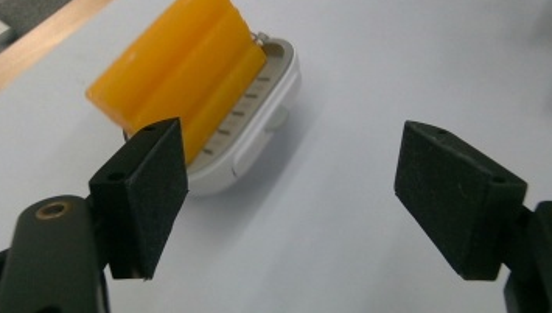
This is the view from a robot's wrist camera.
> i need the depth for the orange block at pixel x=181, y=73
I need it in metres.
0.19 metres
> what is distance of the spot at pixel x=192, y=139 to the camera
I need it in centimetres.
20 centimetres
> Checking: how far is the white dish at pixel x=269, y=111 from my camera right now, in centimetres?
22 centimetres
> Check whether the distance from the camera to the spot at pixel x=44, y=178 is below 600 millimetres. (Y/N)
Y
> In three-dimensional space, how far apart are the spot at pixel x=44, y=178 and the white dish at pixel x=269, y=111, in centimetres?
18 centimetres
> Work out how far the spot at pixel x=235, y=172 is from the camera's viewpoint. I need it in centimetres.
21 centimetres
